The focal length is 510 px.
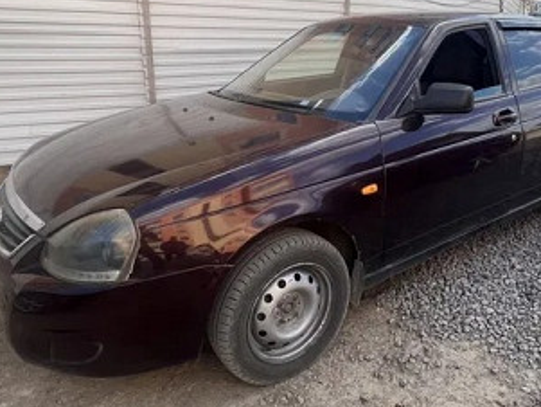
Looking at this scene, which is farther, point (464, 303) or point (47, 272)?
point (464, 303)

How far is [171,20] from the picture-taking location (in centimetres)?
584

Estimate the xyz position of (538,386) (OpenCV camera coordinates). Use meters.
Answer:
(1.21, 0.80, 2.28)

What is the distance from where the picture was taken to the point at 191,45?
6059 millimetres

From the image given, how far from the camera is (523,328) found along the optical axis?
8.72ft

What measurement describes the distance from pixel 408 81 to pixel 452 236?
962mm

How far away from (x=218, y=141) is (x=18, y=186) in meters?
0.96

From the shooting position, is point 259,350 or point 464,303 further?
point 464,303

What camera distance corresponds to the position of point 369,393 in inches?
92.6

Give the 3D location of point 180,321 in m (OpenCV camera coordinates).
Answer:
(-0.33, 0.44, 2.16)

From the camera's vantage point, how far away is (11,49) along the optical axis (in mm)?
5241

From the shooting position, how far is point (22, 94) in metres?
5.42

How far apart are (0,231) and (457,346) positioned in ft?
7.22

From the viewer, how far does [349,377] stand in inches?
96.9

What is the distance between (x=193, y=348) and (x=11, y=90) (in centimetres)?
424

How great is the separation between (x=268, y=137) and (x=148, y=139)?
648 mm

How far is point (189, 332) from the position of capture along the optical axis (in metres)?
2.19

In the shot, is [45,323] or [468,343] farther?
[468,343]

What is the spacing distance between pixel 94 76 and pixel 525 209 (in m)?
4.57

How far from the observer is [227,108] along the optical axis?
3.03 meters

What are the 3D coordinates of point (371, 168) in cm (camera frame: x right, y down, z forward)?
(50, -18, 242)
